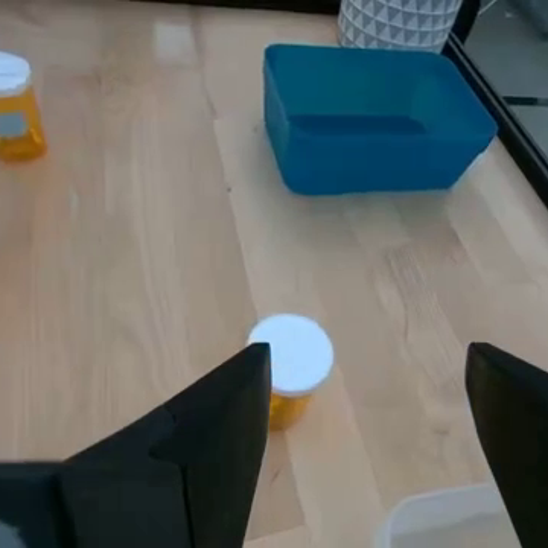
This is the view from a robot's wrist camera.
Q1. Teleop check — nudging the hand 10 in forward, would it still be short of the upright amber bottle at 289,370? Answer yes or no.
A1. no

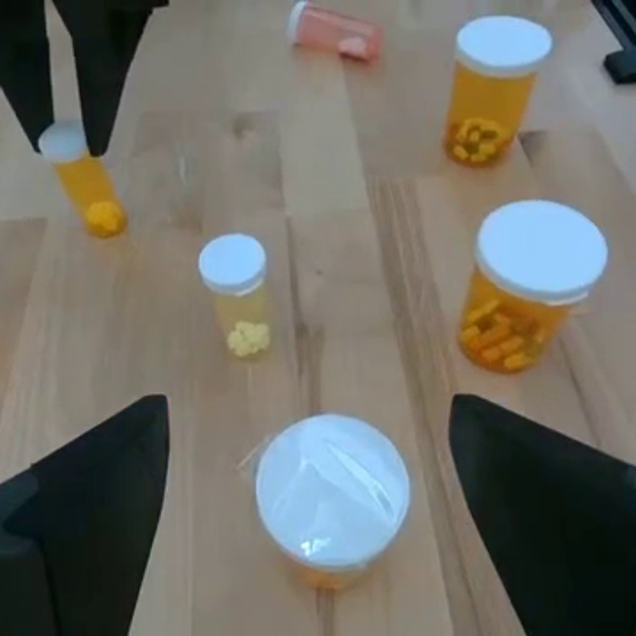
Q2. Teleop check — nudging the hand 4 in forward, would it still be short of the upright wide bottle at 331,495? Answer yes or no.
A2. no

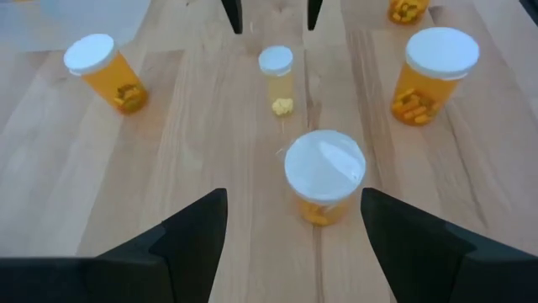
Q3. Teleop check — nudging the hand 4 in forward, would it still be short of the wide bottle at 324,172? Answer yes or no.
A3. no

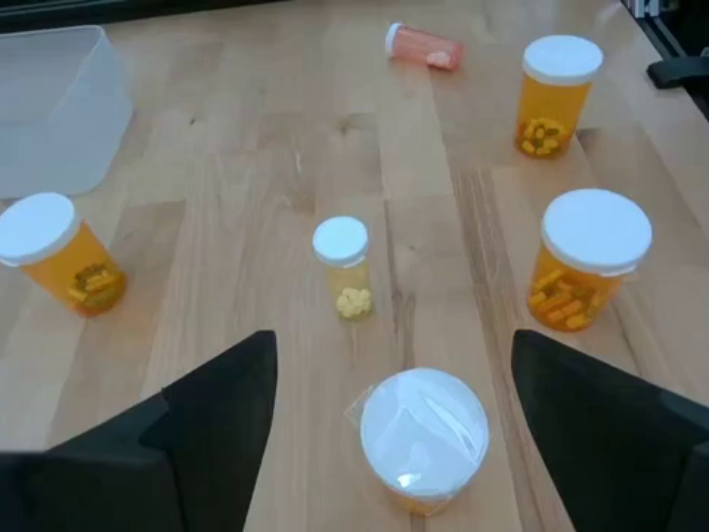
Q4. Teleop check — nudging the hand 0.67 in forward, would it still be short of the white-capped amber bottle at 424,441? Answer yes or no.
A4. yes

